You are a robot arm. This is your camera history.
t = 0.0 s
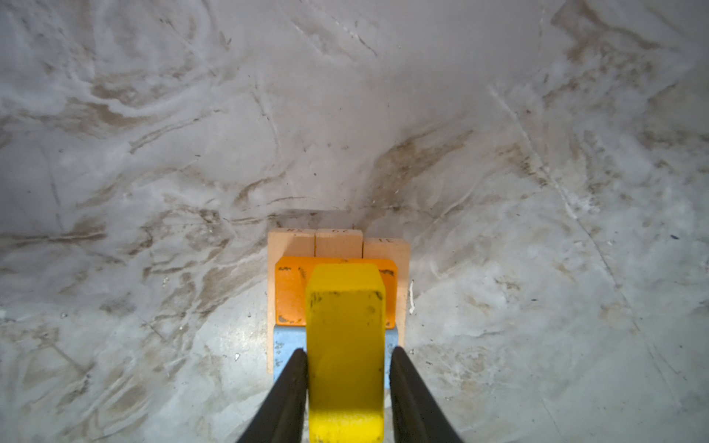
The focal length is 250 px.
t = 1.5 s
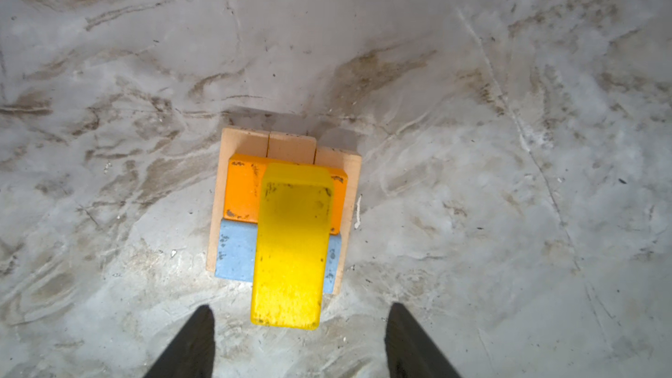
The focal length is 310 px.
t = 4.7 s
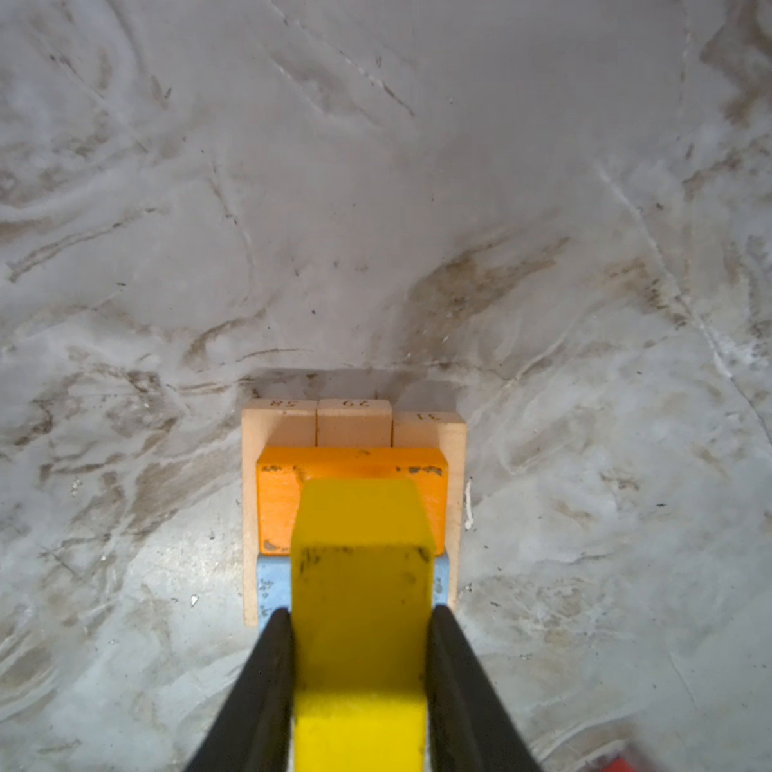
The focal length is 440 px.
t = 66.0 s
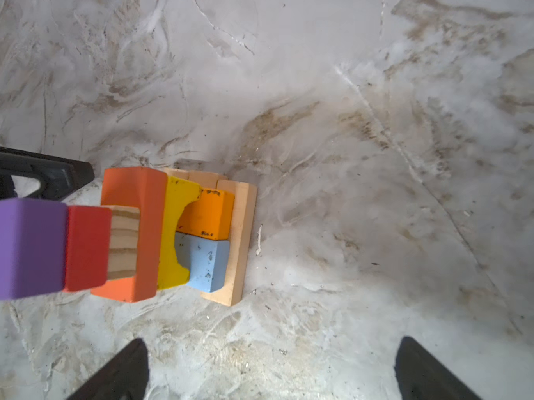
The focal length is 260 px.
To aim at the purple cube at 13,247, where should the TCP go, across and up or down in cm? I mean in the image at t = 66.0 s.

7.9 left, 3.9 up

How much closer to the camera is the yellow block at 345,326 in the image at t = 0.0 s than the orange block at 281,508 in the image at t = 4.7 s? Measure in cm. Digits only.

4.4

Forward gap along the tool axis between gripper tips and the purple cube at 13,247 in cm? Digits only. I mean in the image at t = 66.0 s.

0.6

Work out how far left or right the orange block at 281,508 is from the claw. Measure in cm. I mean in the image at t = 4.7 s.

2.2 left

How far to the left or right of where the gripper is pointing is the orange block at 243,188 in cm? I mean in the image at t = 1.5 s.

2.5 left

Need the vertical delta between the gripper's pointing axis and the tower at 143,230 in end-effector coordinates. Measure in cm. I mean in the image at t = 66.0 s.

2.2 up

